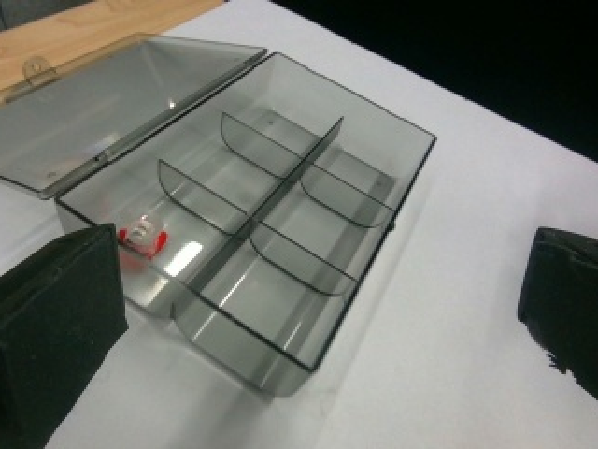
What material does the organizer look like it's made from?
It looks like it's made of see-through, grey-tinted plastic.
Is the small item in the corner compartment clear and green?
No, the small item in the corner compartment is clear and red.
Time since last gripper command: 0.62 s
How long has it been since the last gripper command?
It has been 0.62 s since the last gripper command.
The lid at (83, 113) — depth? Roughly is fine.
252 mm
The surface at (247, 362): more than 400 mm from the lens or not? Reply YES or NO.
NO
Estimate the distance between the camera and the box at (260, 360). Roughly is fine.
156 mm
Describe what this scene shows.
A see-through grey organizer with its lid open sits on a white surface. It is split into compartments, and one of them holds a small clear and red item. Dark gripper fingers reach in from the left and right edges.
